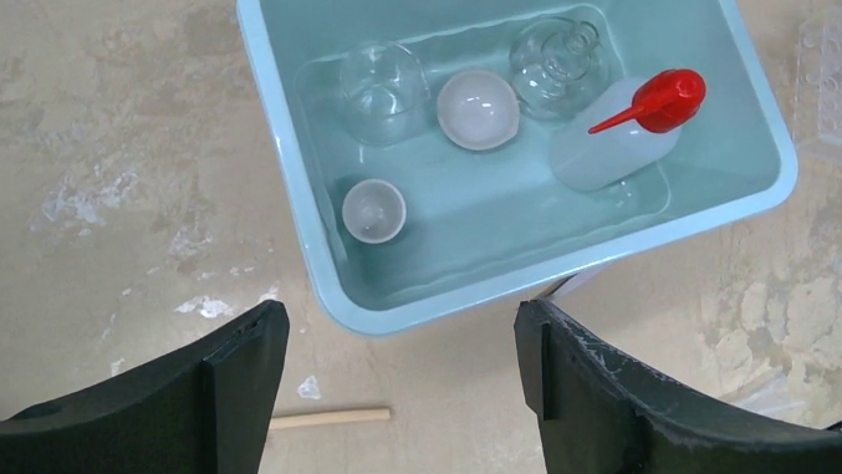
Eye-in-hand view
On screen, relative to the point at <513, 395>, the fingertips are higher.
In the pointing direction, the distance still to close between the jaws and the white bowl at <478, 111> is 0.271m.
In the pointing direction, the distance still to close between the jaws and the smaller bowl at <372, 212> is 0.180m.
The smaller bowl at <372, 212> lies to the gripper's left.
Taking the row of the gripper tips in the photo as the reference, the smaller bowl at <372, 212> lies above it.
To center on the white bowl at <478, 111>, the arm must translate right.
